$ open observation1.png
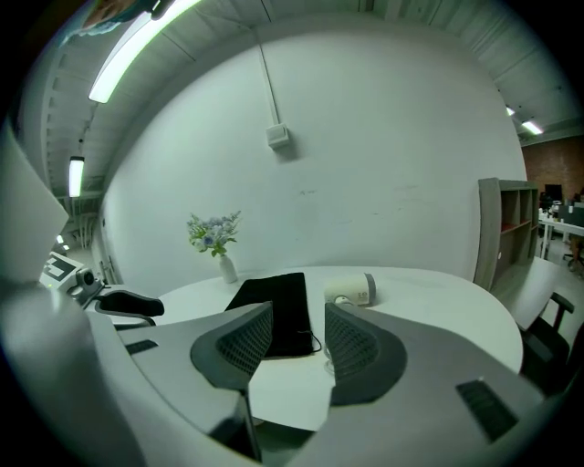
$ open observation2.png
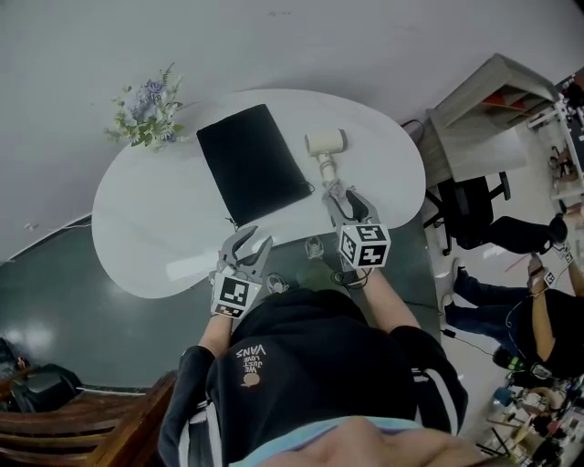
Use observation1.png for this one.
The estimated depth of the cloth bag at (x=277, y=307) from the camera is 0.357 metres.
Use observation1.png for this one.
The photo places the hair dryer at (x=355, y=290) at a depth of 0.285 metres.
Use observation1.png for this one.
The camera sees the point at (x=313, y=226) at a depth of 0.586 metres.
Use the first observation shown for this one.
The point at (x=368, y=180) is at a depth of 0.515 metres.
